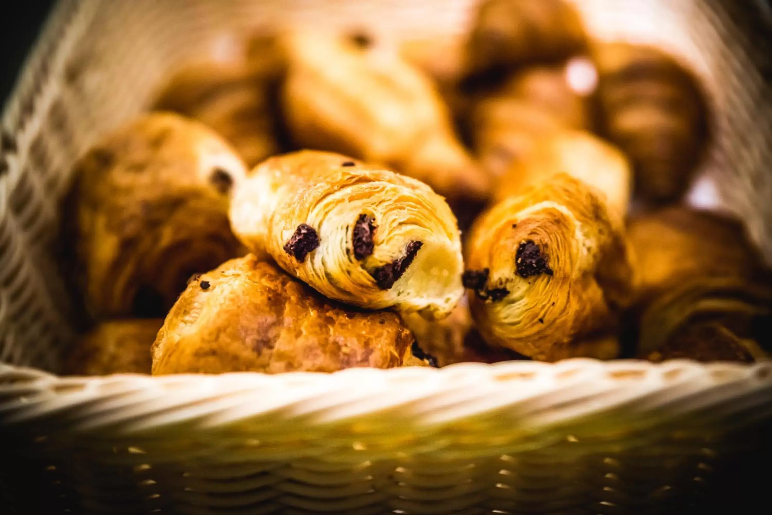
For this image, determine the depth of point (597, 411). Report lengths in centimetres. 20 centimetres.
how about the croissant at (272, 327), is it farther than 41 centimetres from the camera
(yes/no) No.
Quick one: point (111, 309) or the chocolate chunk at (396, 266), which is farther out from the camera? Point (111, 309).
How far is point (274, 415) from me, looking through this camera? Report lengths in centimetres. 19 centimetres.
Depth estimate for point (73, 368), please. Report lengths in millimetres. 267 millimetres.
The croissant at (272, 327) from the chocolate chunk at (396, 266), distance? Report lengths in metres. 0.04 metres.
